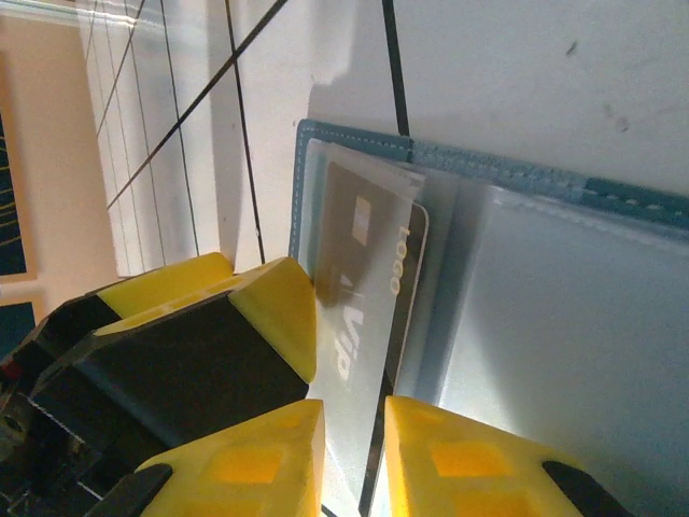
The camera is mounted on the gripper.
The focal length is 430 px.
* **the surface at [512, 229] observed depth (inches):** 4
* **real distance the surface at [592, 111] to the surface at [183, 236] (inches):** 11
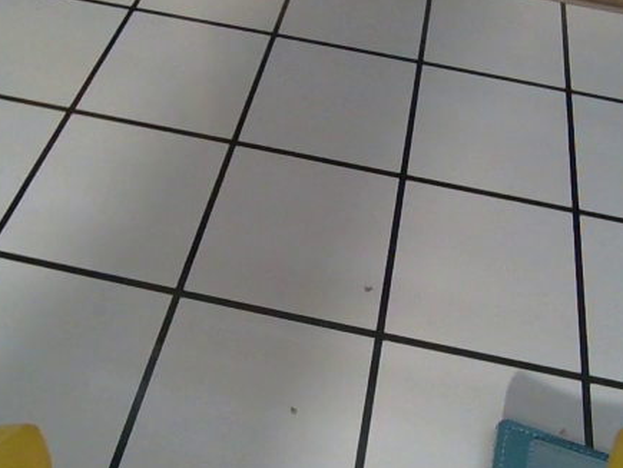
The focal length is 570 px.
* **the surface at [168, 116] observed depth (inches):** 13
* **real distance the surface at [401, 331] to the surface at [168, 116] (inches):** 7
